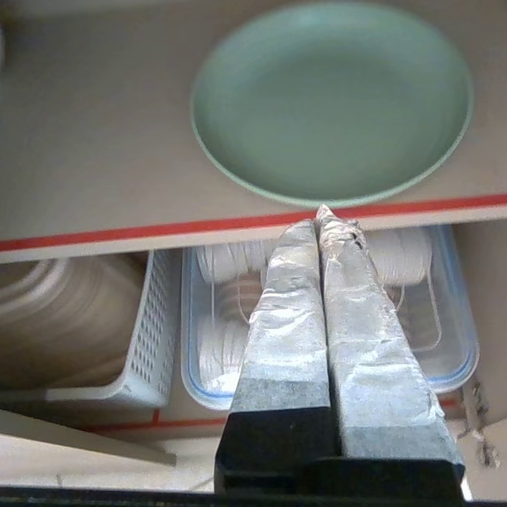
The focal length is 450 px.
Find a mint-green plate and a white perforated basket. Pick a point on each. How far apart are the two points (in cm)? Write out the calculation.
Mint-green plate: pixel (333, 92), depth ≈ 37.5 cm
White perforated basket: pixel (139, 388), depth ≈ 56.0 cm
Offset across the image ≈ 37.1 cm
Depth offset = 56.0 - 37.5 = 18.5 cm
Straight-line distance = √(offset across the image² + depth offset²) = √(37.1² + 18.5²) = 41.5 cm
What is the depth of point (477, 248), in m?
0.500
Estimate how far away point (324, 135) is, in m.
0.354
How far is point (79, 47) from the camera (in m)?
0.422
